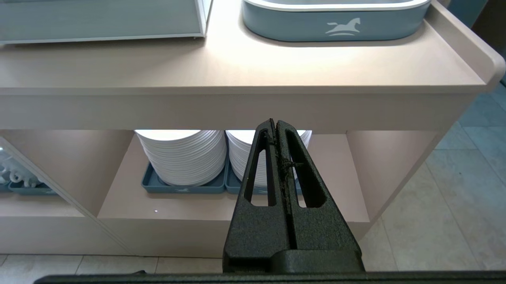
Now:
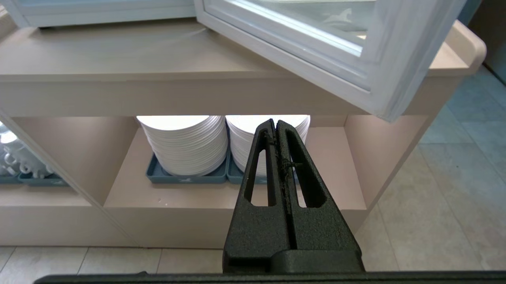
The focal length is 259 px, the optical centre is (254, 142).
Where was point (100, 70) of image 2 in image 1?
[89, 83]
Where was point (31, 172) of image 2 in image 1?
[21, 181]
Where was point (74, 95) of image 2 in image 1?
[62, 108]
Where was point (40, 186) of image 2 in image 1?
[31, 195]
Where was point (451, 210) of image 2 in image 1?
[454, 218]
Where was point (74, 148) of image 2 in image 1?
[66, 158]
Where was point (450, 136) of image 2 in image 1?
[453, 141]
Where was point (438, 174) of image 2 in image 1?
[440, 181]
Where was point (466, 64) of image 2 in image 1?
[483, 81]
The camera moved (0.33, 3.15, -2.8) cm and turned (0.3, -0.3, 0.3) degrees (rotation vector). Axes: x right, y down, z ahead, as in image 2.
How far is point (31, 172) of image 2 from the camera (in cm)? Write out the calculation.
Same point in image 1: (21, 181)
Lens distortion: small
Corrected for the turn = (21, 181) rotated by (-0.3, 0.3, -0.3) degrees = (23, 183)
Shift in y = 183 - 172 = 11 px
Pixels from centre = 183 - 142 = 41 px
Depth = (focal length · move down - pixels from centre · move ahead) / shift = (259 · 3.15 - 41 · (-2.8)) / 11 = (815.85 - (-114.8)) / 11 = 930.65 / 11 = 84.6 cm
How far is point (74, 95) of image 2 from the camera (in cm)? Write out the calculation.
Same point in image 1: (62, 108)
Lens distortion: small
Corrected for the turn = (62, 108) rotated by (-0.3, 0.3, -0.3) degrees = (64, 111)
Shift in y = 111 - 95 = 16 px
Pixels from centre = 111 - 142 = -31 px
Depth = (focal length · move down - pixels from centre · move ahead) / shift = (259 · 3.15 - (-31) · (-2.8)) / 16 = (815.85 - 86.8) / 16 = 729.05 / 16 = 45.6 cm
